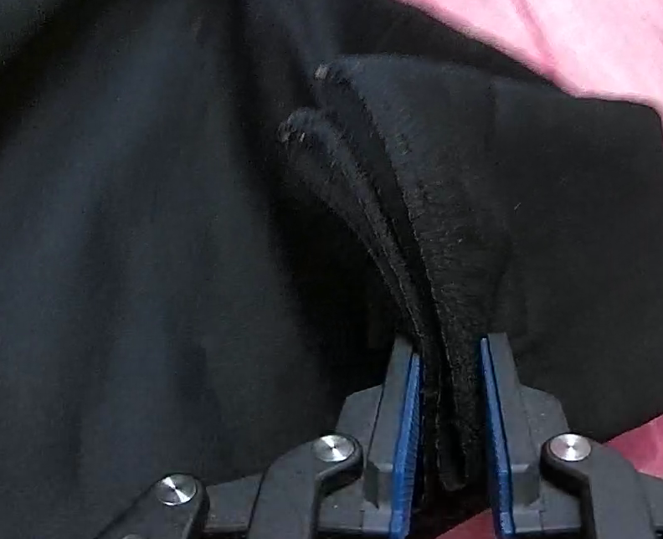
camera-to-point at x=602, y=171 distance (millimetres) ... 204
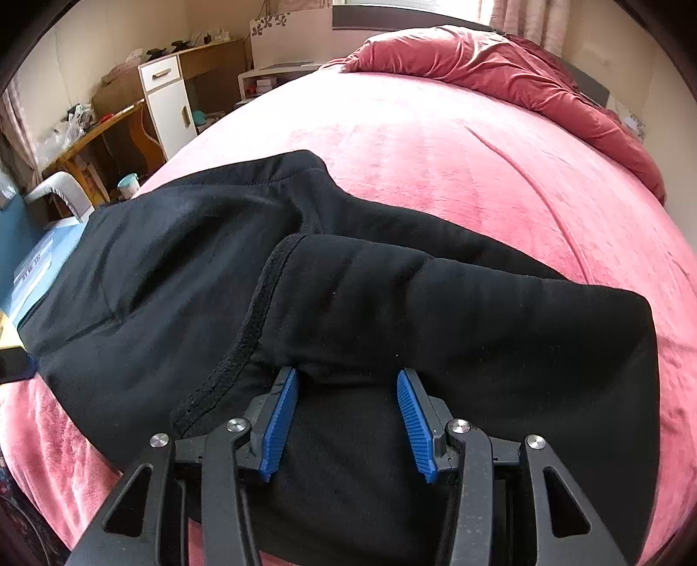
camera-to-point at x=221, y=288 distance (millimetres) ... 148
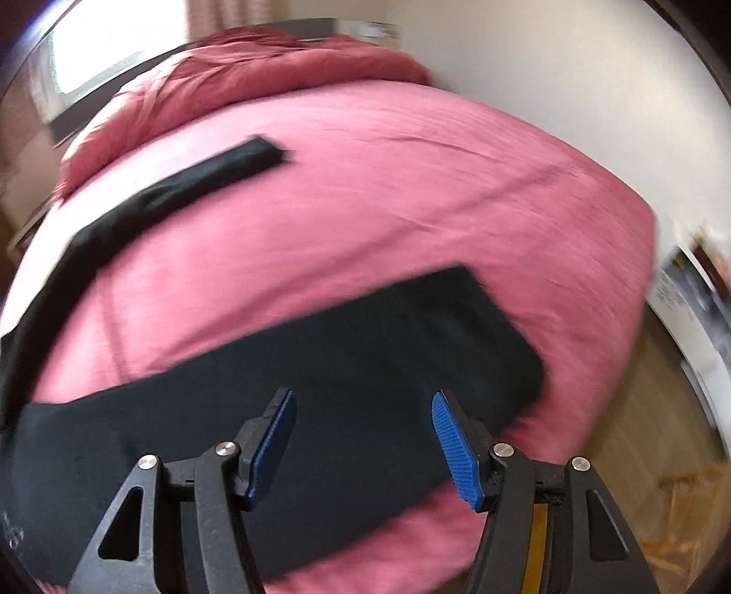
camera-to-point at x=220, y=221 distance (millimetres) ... 274
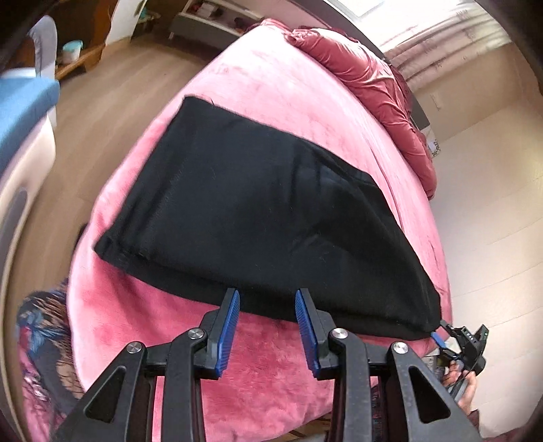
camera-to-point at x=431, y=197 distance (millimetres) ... 1403
